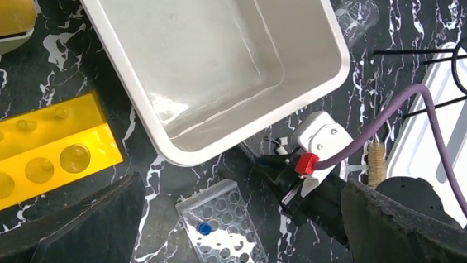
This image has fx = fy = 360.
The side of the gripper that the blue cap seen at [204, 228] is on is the left.
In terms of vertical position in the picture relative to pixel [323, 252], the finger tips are further up.
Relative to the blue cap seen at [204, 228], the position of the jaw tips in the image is higher.
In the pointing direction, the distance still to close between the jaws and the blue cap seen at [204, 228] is 0.116 metres.
